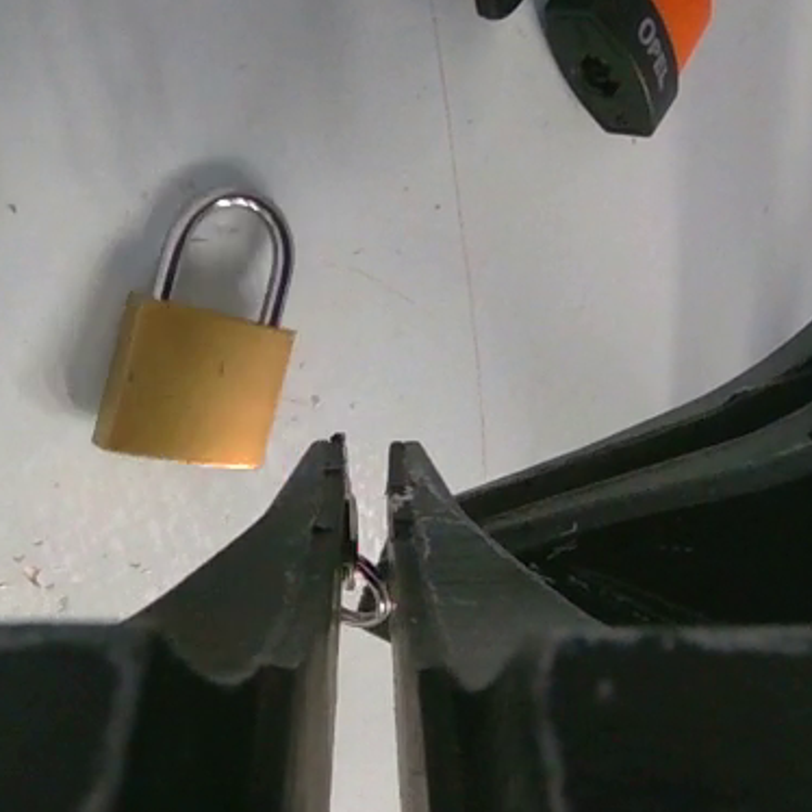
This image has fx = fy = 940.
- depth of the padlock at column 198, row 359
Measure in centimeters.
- About 18.6cm
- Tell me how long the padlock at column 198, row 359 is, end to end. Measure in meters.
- About 0.056m
